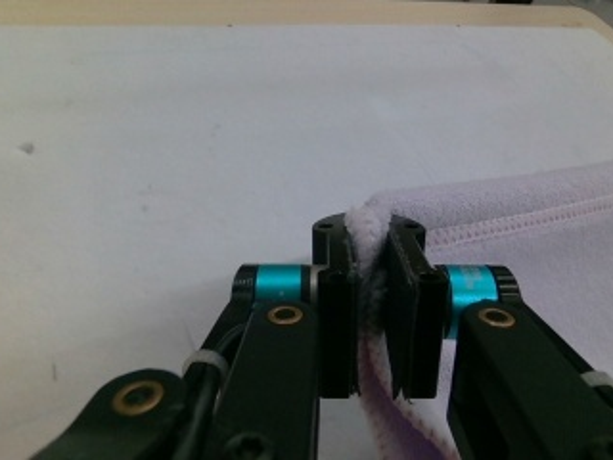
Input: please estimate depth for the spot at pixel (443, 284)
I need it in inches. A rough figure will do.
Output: 3
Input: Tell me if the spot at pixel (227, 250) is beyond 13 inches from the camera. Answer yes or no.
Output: No
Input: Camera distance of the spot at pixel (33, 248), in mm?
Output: 160
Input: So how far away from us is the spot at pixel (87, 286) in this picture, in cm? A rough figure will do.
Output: 16
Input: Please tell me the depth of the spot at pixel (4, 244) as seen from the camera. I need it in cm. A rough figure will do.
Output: 16
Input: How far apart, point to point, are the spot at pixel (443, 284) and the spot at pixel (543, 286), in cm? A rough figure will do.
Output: 14
